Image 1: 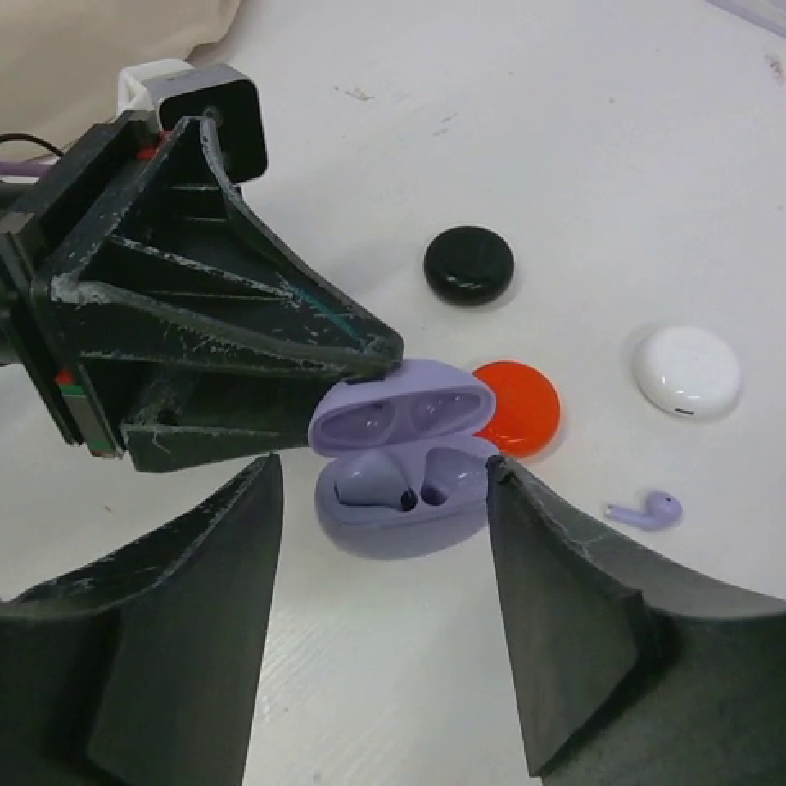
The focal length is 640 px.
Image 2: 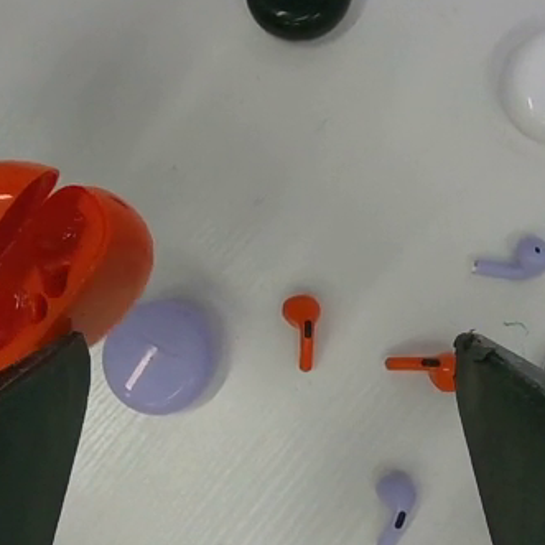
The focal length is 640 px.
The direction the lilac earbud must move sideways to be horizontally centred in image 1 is left.
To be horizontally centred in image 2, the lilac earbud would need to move left.
